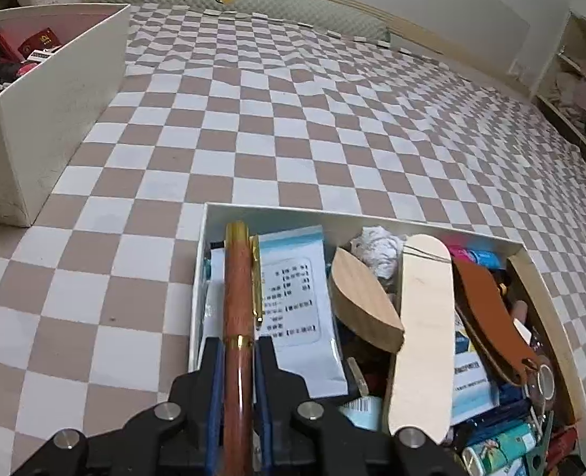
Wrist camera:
Prompt: Can you see whether the spot at pixel (318, 14) or the spot at pixel (507, 341) is farther from the camera? Answer in JSON.
Response: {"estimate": "spot at pixel (318, 14)"}

Prompt: From where this photo was taken, how far away is the spot at pixel (258, 146) (millimeters)? Answer in JSON.
Response: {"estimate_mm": 326}

Prompt: Can you tell how far the spot at pixel (188, 22) is from the camera (millimeters)? Answer in JSON.
Response: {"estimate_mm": 589}

Prompt: Less than 60 millimeters from the camera: is that where the spot at pixel (470, 428) is? Answer in JSON.
Response: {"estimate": false}

Prompt: Give the depth of the spot at pixel (243, 460) relative to the camera. (in millimeters) Answer in JSON.
Response: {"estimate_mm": 87}

Prompt: Guess how far the spot at pixel (361, 407) is from the lens. (in millimeters) Answer in JSON.
Response: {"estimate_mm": 144}

